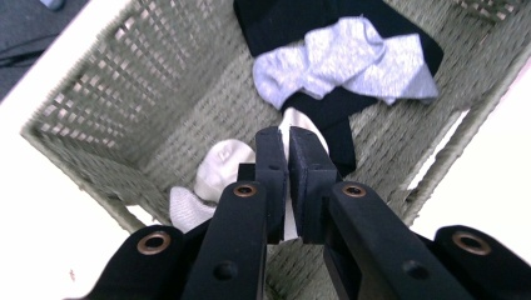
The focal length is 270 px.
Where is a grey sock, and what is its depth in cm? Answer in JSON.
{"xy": [343, 61], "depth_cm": 27.8}
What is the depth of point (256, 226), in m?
0.063
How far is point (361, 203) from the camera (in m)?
0.072
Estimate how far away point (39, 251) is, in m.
0.310
